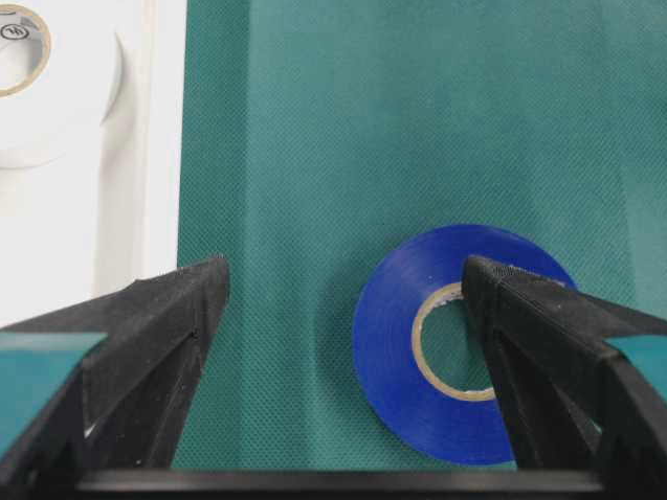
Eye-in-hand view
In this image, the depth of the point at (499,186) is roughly 24.0 centimetres.
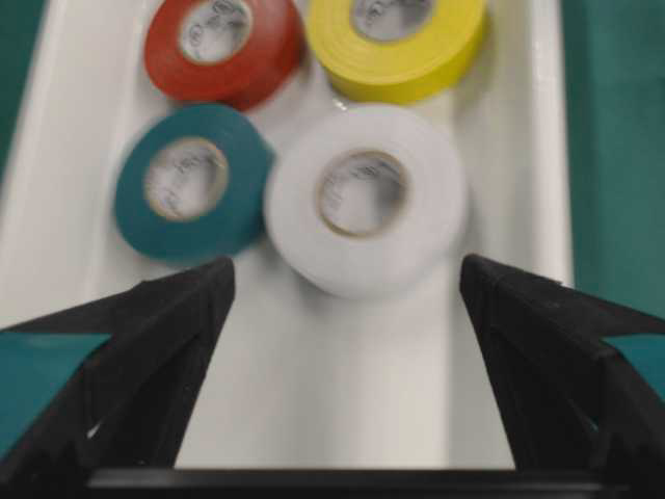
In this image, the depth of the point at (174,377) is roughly 13.7 centimetres.
